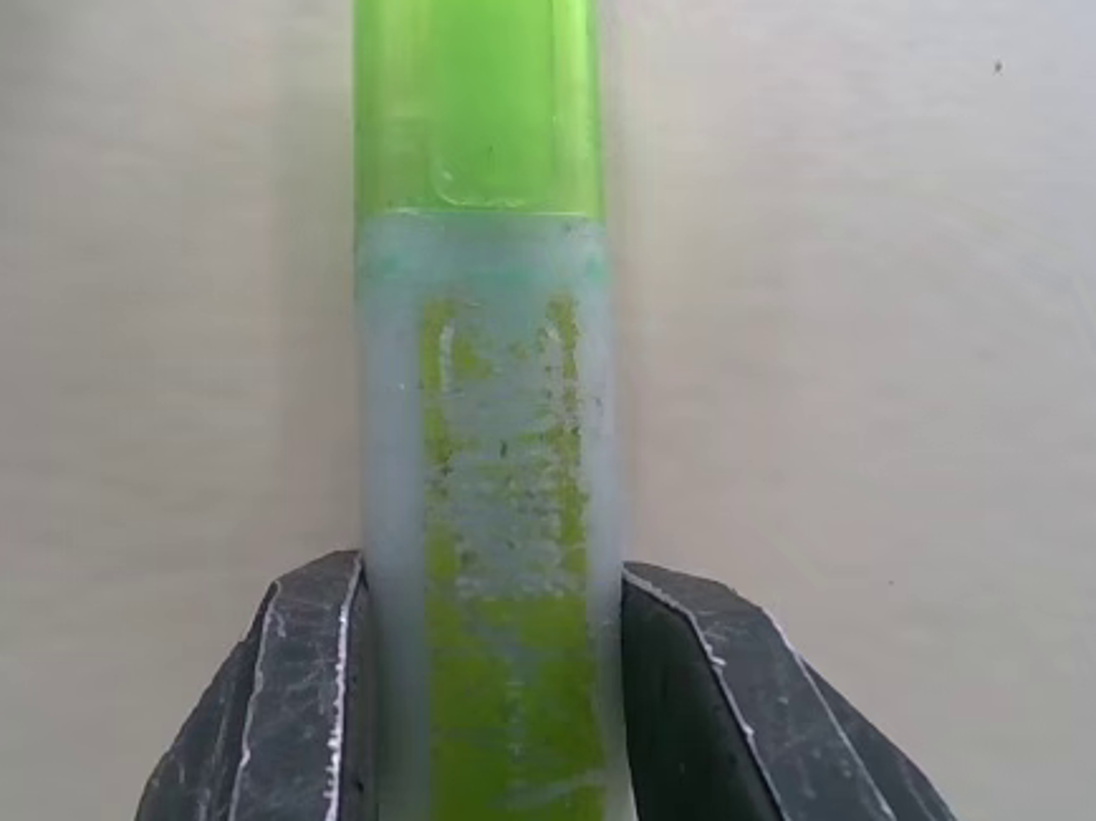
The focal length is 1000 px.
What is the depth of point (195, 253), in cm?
10.8
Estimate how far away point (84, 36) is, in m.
0.11
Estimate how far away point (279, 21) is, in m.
0.11
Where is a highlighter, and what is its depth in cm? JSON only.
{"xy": [481, 453], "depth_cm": 9.1}
